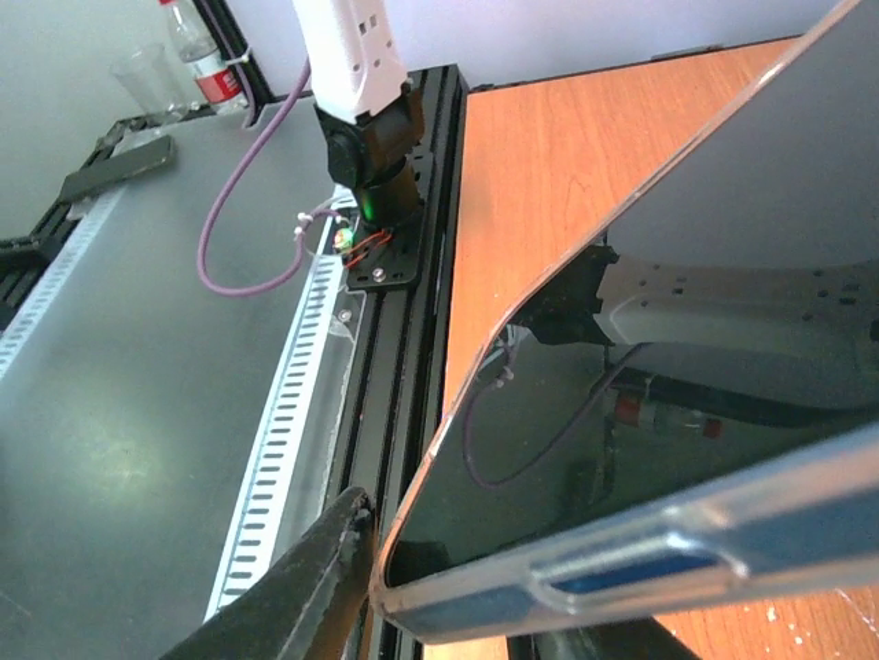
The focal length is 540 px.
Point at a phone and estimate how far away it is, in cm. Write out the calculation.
Location: (92, 179)
Endpoints: (59, 193), (175, 145)
Size in the image = sqrt((175 - 59)**2 + (193 - 145)**2) = 126 px
Physical size ~ 18.0 cm
Depth = focal length * physical size / size in the image = 540 * 18.0 / 126 = 77.1 cm
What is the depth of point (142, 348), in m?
0.54
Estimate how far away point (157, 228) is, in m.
0.67
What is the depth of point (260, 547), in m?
0.39
